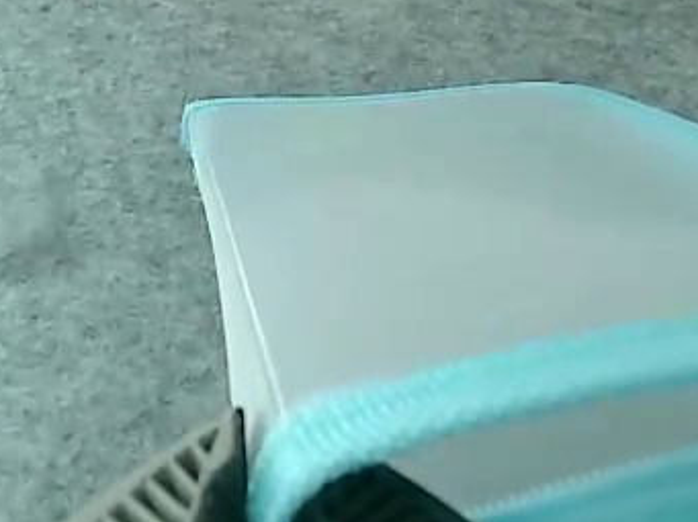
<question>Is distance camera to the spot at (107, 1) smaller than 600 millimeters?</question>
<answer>Yes</answer>
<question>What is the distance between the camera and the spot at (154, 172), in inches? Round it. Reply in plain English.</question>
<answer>The spot at (154, 172) has a depth from the camera of 11 inches.</answer>
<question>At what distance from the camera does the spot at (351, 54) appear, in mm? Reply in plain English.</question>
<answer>Relative to the camera, the spot at (351, 54) sits at a depth of 320 millimeters.</answer>
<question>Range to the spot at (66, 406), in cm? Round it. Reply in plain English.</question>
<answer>The spot at (66, 406) lies at roughly 24 centimeters from the camera.</answer>
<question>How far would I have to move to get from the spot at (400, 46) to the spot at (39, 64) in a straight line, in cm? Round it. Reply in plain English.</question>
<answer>The distance from the spot at (400, 46) to the spot at (39, 64) is 12 centimeters.</answer>
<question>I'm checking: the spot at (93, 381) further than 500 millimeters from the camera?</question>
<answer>No</answer>
